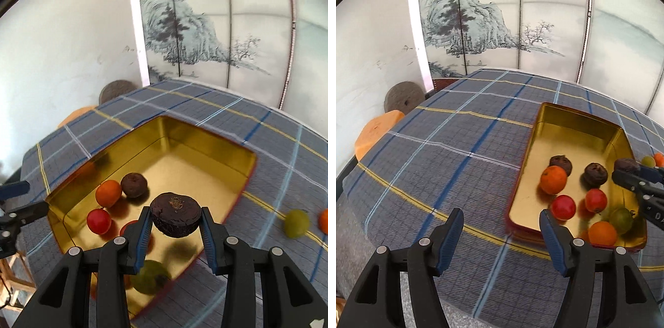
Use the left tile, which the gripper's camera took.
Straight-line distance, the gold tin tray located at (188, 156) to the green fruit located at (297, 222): 189 mm.
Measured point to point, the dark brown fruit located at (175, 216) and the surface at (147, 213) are 21 mm apart.
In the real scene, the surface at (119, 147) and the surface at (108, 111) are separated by 253 mm, point to point.
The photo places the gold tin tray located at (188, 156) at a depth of 249 mm.
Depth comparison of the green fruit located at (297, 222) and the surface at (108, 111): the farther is the surface at (108, 111).
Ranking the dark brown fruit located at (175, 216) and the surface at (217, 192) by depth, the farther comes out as the surface at (217, 192).
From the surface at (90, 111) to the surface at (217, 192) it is 462 mm.
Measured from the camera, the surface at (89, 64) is 1180 mm away.
